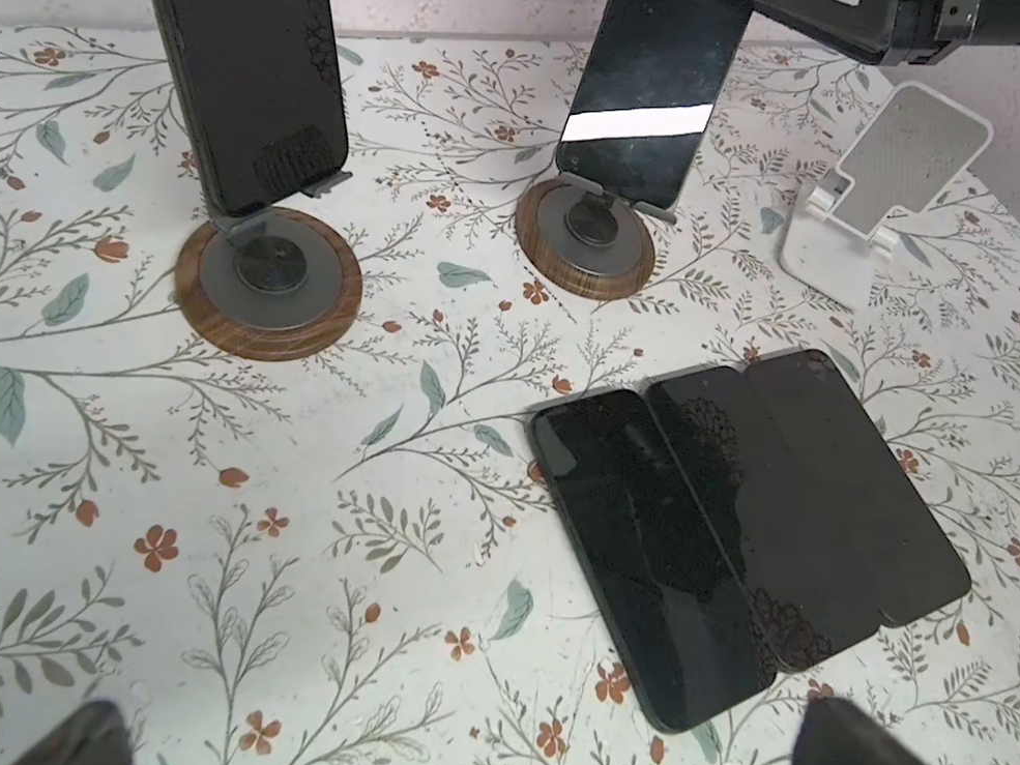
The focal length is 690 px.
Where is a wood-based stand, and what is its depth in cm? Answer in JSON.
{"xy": [266, 281], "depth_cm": 35.0}
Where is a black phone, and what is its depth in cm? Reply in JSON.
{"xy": [667, 587], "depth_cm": 32.4}
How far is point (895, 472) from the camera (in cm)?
39.9
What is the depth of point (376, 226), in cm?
40.9
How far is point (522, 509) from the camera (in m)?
0.334
